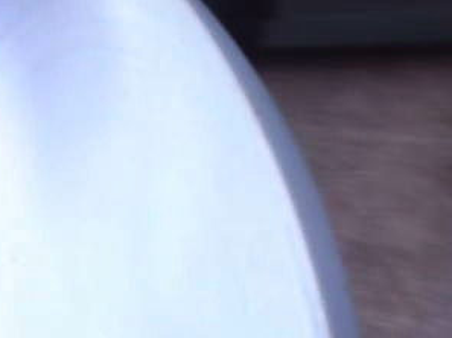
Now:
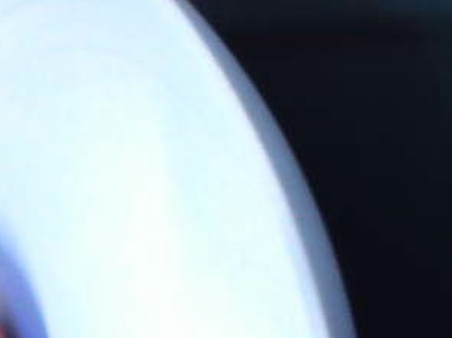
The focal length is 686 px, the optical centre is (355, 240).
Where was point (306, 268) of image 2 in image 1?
moved
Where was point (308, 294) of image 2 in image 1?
moved
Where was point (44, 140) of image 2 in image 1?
out of view
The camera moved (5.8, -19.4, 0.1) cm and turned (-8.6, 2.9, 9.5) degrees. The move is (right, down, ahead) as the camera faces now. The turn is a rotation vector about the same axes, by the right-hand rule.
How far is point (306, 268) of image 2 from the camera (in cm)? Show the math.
In image 1: it moved, so can't triangulate
Depth: about 9.1 cm
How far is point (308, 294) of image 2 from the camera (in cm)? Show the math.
In image 1: it moved, so can't triangulate
Depth: about 9.2 cm
